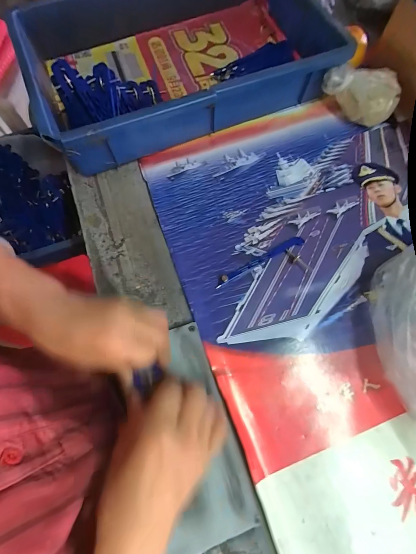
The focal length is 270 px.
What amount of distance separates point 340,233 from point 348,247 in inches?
0.80

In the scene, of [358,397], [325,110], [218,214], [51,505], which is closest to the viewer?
[51,505]

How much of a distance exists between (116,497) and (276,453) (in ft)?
0.512

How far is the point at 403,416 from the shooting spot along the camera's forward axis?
0.919 ft

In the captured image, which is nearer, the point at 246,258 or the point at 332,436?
the point at 332,436

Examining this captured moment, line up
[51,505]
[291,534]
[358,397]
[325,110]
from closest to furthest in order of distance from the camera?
[51,505] → [291,534] → [358,397] → [325,110]

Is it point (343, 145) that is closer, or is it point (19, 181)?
point (343, 145)

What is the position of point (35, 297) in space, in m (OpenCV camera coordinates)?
(-0.156, 0.019, 0.243)

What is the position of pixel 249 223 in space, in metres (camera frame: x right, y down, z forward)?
(0.055, -0.071, 0.358)

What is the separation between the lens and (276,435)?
0.273 m

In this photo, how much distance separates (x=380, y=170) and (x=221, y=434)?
40.0cm

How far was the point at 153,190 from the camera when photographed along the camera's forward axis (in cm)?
37.5

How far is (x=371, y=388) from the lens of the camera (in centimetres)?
29.1

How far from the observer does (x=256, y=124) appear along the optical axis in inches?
16.15

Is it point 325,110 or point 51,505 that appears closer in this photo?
point 51,505

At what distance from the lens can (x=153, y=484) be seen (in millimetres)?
190

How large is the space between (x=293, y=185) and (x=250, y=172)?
6.4 centimetres

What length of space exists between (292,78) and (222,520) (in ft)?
1.689

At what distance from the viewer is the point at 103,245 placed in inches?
13.75

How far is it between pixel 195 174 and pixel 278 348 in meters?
0.261

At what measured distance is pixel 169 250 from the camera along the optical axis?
1.134 feet

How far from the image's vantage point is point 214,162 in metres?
0.390

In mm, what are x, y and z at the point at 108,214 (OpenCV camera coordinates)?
(-135, -85, 365)
